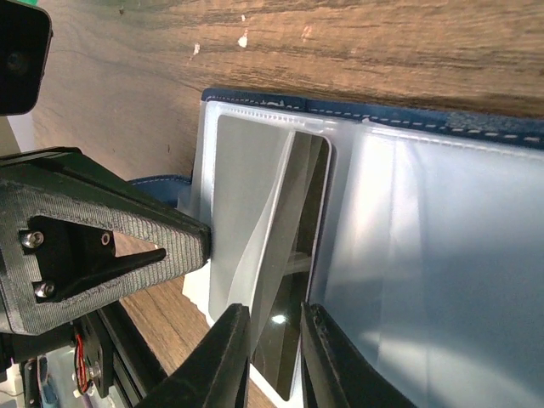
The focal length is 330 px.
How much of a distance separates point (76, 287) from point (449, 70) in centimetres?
15.0

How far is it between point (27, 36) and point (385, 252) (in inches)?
5.84

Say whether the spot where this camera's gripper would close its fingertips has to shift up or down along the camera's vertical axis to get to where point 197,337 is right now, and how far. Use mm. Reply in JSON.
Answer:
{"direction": "down", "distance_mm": 37}

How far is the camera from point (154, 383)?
246 millimetres

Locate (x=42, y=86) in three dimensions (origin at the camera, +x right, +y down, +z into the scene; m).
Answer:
(-0.280, -0.145, 0.404)

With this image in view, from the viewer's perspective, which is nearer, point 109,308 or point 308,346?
point 308,346

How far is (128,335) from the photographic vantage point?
11.09 inches

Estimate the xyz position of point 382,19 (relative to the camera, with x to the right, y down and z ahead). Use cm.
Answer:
(2.8, -4.6, 8.2)

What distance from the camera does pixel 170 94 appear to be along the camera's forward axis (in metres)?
0.17

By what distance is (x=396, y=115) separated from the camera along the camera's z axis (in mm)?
76

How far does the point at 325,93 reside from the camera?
0.319 ft

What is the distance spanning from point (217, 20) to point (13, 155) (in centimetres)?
10.7

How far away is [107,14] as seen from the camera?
0.711ft

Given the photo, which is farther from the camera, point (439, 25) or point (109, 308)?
point (109, 308)

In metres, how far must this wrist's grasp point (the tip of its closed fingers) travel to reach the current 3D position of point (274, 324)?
0.01

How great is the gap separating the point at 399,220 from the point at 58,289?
0.13 metres

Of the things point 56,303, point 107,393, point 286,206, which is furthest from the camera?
point 107,393

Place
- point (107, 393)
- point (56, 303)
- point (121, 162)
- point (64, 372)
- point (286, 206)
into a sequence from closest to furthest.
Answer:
1. point (286, 206)
2. point (56, 303)
3. point (121, 162)
4. point (107, 393)
5. point (64, 372)

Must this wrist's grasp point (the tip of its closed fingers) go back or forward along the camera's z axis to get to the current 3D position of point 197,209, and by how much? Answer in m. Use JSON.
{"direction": "forward", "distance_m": 0.046}

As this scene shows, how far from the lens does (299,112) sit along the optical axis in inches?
3.74

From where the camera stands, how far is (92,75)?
0.26 m

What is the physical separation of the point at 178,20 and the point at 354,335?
15.1cm

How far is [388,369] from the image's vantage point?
8.2 cm

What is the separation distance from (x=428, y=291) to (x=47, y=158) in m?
0.15

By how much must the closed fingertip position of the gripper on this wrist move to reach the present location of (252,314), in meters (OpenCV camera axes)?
(-0.007, 0.003, 0.017)

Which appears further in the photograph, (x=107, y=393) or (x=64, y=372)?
(x=64, y=372)

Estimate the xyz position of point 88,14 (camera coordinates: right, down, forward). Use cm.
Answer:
(-13.5, -14.1, 24.4)
